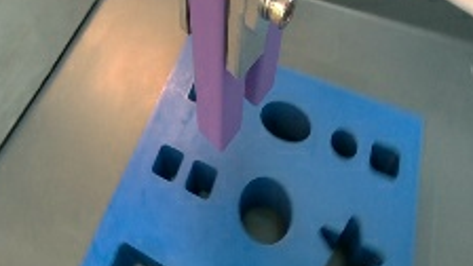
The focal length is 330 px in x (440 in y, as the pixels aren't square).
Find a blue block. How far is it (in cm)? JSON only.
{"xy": [288, 248], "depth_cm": 24.8}
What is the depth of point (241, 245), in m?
0.251
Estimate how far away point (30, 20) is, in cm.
40.6
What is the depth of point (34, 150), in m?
0.364
